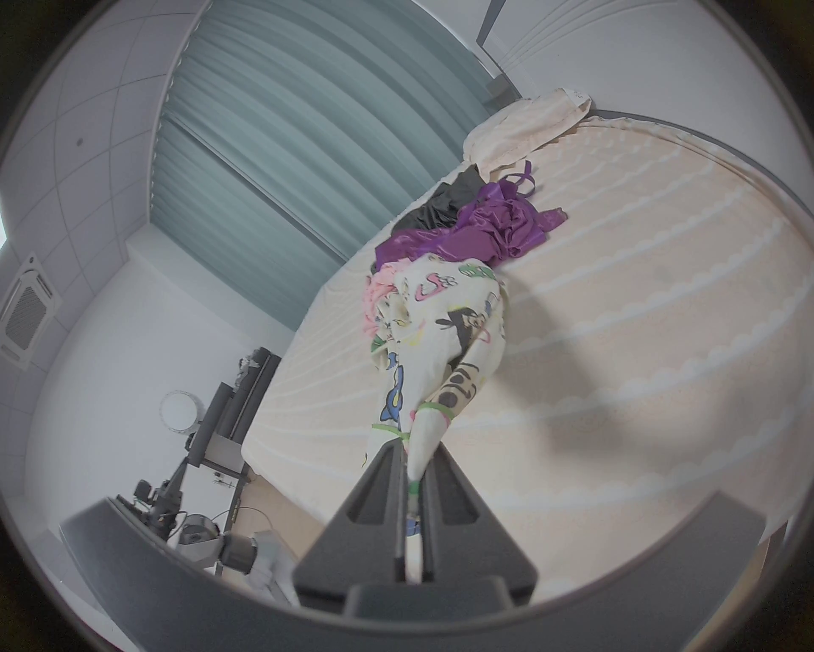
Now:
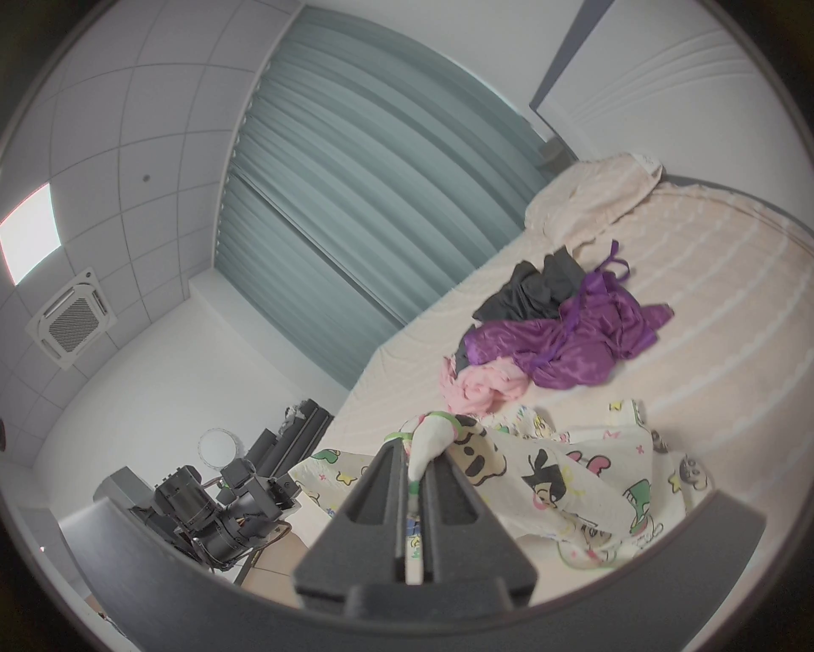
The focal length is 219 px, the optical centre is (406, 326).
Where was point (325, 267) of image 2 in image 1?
[264, 207]
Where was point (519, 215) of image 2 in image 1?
[460, 149]
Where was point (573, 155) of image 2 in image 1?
[517, 92]
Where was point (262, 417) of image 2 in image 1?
[216, 370]
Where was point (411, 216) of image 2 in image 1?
[350, 149]
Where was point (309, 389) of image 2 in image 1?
[260, 338]
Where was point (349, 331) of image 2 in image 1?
[293, 273]
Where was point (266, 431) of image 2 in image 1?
[222, 384]
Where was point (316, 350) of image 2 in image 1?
[263, 296]
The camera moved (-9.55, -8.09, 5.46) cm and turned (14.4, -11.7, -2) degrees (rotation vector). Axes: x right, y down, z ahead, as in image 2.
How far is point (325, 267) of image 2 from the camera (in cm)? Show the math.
In image 1: (264, 207)
Lens distortion: too large to triangulate
Depth ≈ 193.3 cm
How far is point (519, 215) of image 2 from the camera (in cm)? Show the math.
In image 1: (460, 149)
Lens distortion: too large to triangulate
Depth ≈ 127.2 cm
